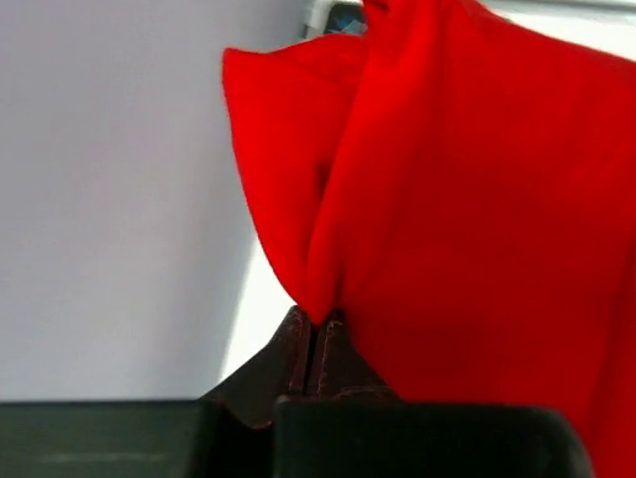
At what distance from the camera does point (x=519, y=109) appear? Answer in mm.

174 mm

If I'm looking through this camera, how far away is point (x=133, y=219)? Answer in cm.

26.2 cm

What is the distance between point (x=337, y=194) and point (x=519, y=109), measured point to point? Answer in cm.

8.0 cm

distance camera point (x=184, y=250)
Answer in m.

0.298 m

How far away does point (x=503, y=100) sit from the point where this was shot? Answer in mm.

173 mm

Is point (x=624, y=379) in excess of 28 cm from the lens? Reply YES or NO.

NO

